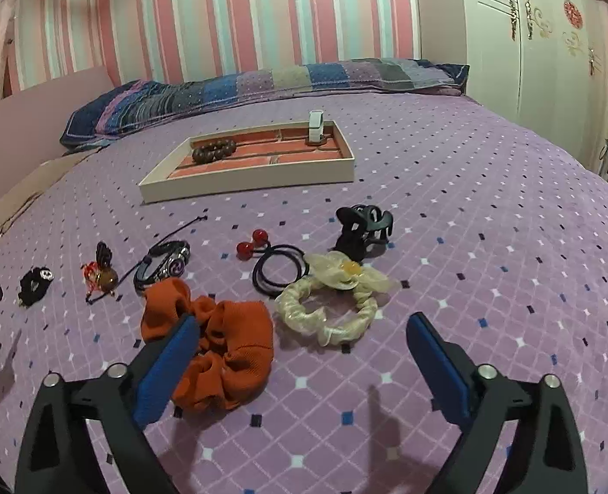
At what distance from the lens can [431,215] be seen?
0.279 metres

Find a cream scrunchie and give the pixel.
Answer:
(331, 309)

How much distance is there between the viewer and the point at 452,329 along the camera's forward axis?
0.164 meters

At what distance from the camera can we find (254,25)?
1.258m

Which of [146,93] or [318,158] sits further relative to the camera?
[146,93]

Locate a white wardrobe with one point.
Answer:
[530, 33]

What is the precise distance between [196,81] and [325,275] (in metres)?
1.886

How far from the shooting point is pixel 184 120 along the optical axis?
981 millimetres

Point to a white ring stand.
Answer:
[316,128]

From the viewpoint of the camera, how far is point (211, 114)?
96.6 cm

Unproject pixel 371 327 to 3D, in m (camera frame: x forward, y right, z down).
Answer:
(0.178, 0.047, 0.057)

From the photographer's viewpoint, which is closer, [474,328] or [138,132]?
[474,328]

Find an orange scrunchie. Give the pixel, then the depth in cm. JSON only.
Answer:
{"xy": [219, 357], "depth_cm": 13.6}

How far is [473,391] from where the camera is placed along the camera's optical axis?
2.20 inches

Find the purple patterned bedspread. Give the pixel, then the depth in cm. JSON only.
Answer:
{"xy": [495, 227], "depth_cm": 24.4}

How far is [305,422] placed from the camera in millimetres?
131

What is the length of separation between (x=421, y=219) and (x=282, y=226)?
15.4 cm

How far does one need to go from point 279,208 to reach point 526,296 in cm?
28.2

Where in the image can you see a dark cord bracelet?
[165,264]

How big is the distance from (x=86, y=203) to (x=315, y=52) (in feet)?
5.315

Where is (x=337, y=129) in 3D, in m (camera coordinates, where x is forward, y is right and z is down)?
(0.476, 0.065, -0.225)

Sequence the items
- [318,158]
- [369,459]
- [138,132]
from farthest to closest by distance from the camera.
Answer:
[138,132] > [318,158] > [369,459]

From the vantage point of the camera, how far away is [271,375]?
0.155m
